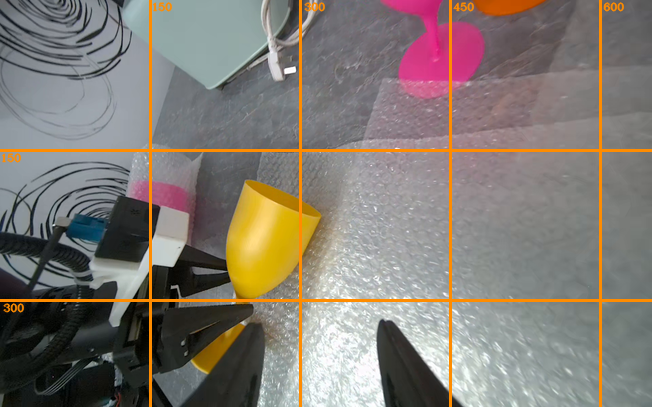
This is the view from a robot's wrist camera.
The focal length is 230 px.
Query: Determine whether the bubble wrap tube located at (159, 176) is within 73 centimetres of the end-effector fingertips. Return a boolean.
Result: True
